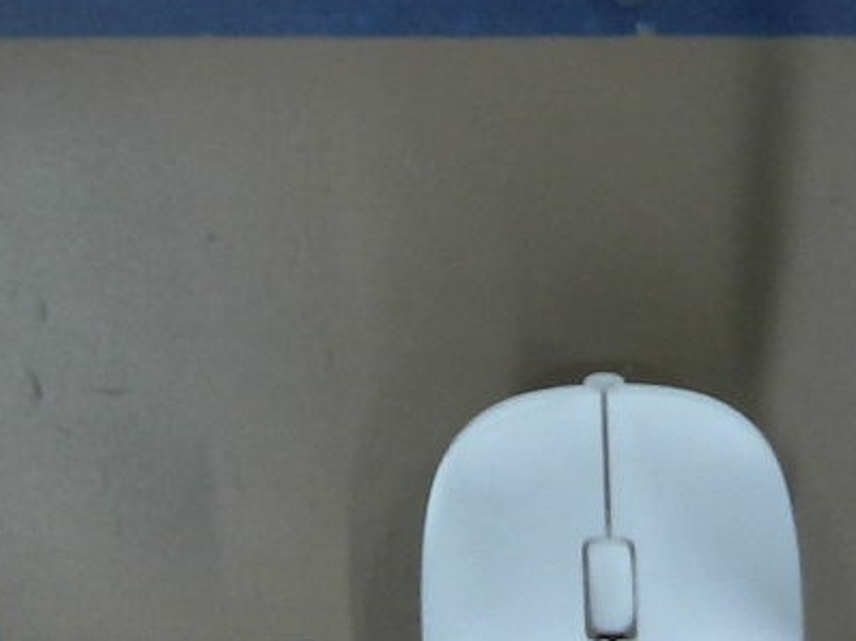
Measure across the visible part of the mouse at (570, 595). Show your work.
Actual size: about 5.6 cm
Edges: (422, 595), (801, 595)
Size in the image = 801 - 422 = 379 px
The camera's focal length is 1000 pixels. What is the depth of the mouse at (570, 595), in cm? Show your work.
Depth = focal length * actual size / size in the image = 1000 * 5.6 / 379 = 14.8 cm
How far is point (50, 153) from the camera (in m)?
0.15
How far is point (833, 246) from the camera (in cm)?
15.0
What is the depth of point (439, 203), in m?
0.15
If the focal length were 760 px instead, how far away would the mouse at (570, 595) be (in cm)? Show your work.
Depth = focal length * actual size / size in the image = 760 * 5.6 / 379 = 11.2 cm
